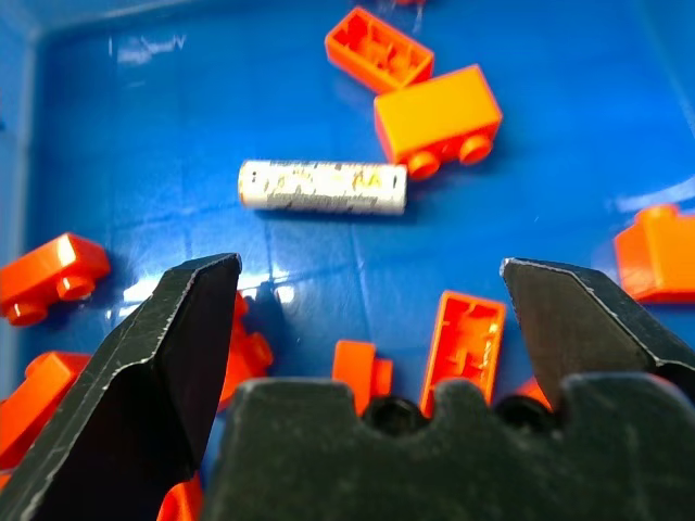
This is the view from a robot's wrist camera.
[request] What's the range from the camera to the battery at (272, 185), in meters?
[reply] approximately 0.142 m
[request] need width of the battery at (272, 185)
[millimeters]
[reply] approximately 16 mm
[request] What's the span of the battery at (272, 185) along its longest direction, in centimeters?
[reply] approximately 5.5 cm
